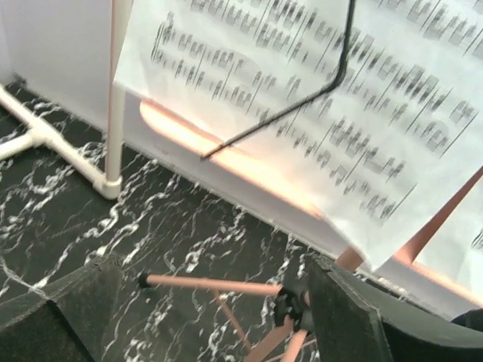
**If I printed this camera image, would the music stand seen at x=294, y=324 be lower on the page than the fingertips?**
Yes.

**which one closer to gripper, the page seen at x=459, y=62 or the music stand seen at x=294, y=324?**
The page.

